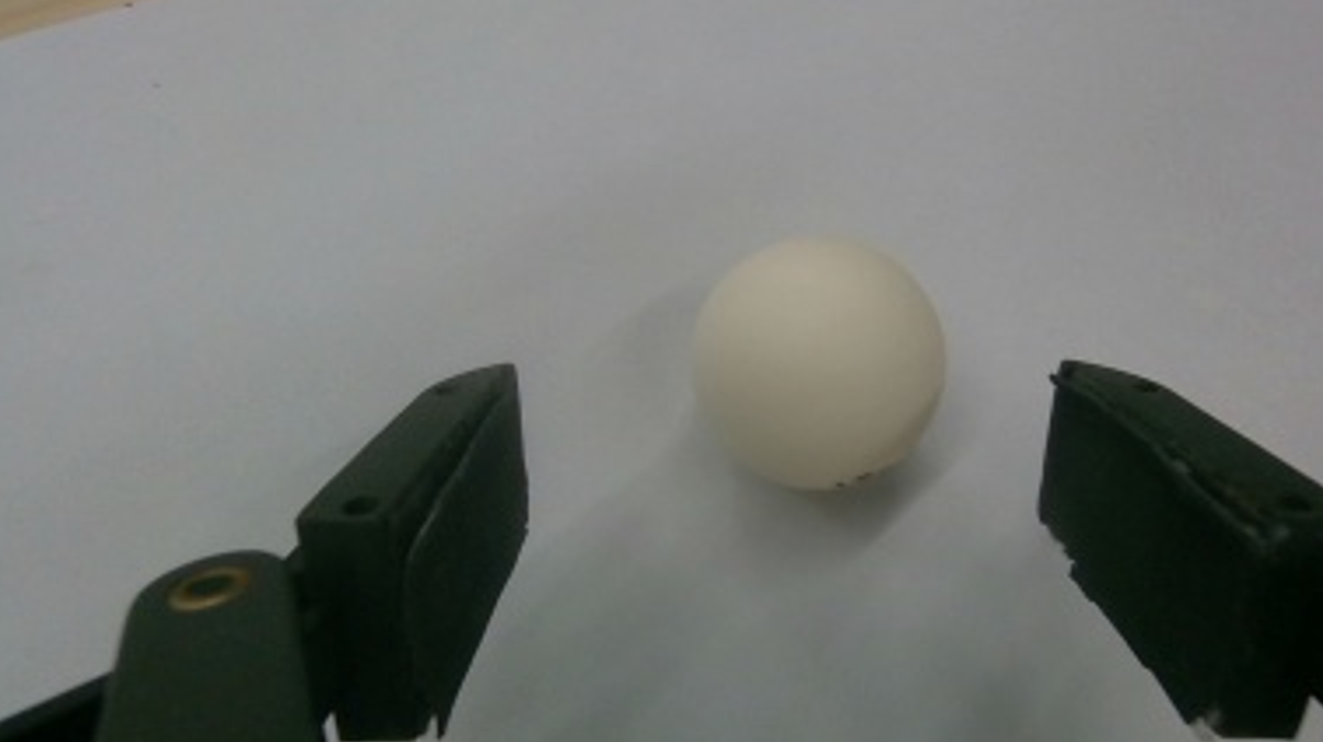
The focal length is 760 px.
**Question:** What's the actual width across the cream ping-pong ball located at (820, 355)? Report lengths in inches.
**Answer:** 1.5 inches.

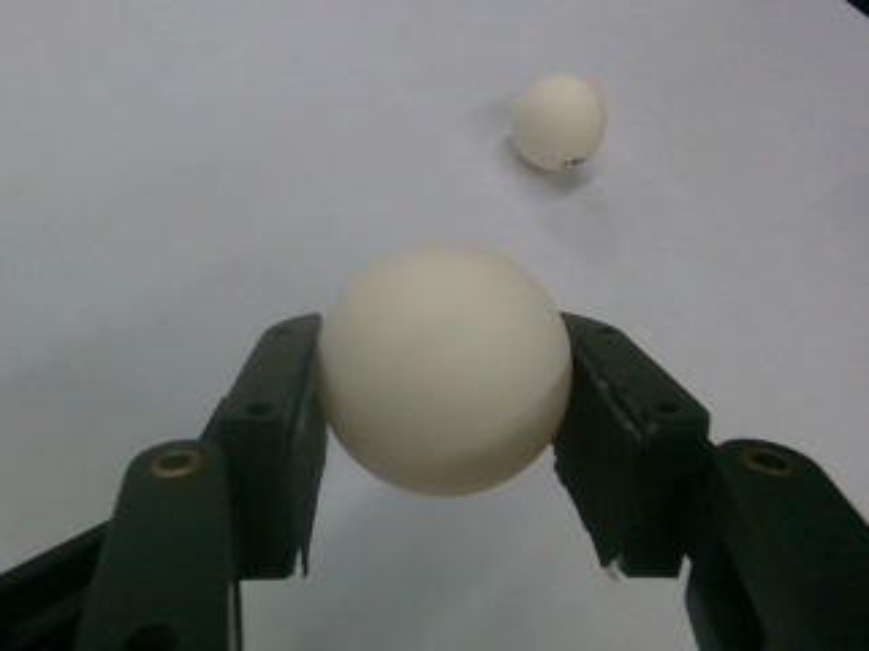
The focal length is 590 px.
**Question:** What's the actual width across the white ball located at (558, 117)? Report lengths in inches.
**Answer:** 1.4 inches.

